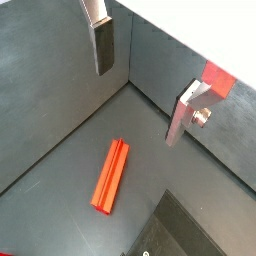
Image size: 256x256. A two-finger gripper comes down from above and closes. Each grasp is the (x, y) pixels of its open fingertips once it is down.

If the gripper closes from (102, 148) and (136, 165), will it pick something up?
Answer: Yes

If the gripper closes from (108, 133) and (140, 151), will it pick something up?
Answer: No

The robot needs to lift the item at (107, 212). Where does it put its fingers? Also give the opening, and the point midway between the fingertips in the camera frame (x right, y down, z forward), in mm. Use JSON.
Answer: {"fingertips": [[98, 170], [126, 182]], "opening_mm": 56, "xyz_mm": [-23, 66, 291]}

